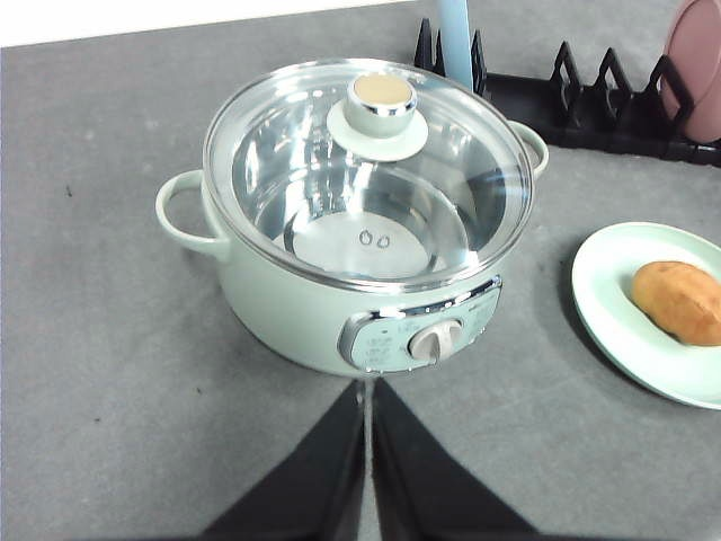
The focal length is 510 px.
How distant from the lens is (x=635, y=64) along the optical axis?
31.50 inches

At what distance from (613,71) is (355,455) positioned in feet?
2.31

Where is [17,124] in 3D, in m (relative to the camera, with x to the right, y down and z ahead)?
(-0.396, -0.161, 0.568)

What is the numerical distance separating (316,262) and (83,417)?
0.21 meters

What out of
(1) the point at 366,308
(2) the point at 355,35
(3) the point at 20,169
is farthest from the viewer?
(2) the point at 355,35

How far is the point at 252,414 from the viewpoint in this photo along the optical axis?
0.40 m

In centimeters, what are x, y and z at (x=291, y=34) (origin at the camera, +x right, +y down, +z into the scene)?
(-12.1, -33.9, 74.1)

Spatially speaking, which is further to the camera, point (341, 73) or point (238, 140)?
point (341, 73)

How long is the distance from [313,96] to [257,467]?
302 millimetres

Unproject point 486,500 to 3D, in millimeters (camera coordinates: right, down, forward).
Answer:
(17, 35, 77)

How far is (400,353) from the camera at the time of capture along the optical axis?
0.35 meters

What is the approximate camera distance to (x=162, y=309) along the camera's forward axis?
446mm

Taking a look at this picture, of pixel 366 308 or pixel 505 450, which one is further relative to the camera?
pixel 505 450

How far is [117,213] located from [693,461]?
0.56 meters

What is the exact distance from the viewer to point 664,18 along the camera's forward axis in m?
0.92

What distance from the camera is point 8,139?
0.55 meters

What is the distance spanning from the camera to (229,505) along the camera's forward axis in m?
0.36

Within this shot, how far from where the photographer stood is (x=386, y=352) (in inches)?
13.74

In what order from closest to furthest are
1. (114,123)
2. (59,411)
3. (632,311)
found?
(59,411) → (632,311) → (114,123)

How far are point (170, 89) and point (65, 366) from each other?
1.238ft

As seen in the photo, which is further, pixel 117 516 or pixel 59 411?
pixel 59 411

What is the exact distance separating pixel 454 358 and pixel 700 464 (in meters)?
0.21

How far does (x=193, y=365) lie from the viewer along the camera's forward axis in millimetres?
417
